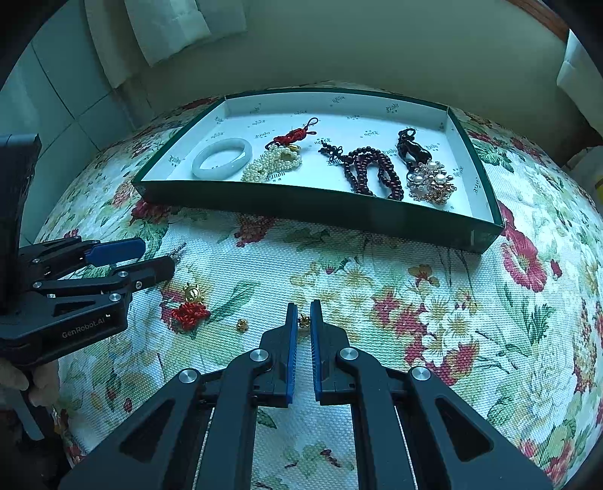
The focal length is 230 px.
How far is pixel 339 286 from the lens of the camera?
14.2 cm

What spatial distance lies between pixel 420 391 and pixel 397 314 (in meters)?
0.07

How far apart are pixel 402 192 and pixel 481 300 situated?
0.10m

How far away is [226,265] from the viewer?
15.8 cm

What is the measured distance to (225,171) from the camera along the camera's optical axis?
20.7cm

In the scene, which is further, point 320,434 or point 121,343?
point 121,343

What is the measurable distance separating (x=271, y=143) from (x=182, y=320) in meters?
0.18

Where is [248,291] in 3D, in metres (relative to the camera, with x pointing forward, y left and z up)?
(0.146, 0.036, -0.025)

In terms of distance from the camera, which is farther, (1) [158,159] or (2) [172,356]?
(1) [158,159]

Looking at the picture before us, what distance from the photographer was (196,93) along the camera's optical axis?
468 millimetres

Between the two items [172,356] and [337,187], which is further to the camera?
[337,187]

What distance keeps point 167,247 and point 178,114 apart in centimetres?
46.0

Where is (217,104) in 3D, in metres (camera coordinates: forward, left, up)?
(0.280, 0.131, 0.224)

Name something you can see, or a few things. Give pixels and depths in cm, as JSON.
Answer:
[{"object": "dark green tray", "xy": [320, 211], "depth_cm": 15.5}, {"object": "pearl cluster brooch", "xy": [430, 183], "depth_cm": 16.4}, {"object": "small gold earring", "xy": [303, 321], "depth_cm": 13.1}]

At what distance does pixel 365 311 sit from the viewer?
5.15 inches

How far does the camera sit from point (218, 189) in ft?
0.53

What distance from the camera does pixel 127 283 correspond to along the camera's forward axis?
0.349 feet

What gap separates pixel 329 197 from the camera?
0.14 meters
